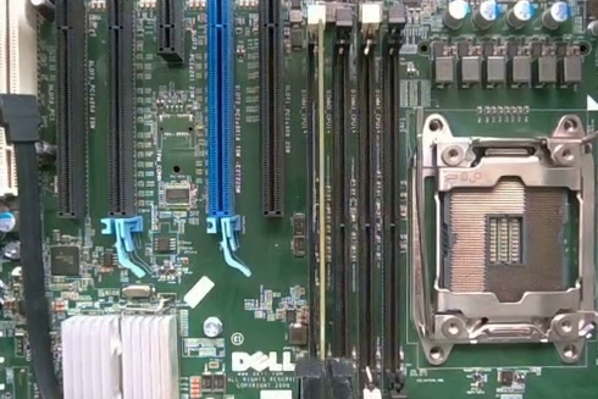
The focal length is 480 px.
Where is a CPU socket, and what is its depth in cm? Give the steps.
Pixel: (511, 217)
Opposite edges: (507, 138), (507, 343)
Apparent span = 343 - 138 = 205 px
Physical span ≈ 8.3 cm
Distance = focal length · physical span / apparent span = 480 · 8.3 / 205 = 19.4 cm
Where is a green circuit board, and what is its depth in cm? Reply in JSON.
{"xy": [519, 387], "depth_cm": 20.0}
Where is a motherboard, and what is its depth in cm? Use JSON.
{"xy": [454, 198], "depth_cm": 19.5}
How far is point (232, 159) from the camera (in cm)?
19.6
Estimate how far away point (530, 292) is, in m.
0.196
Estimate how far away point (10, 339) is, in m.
0.200
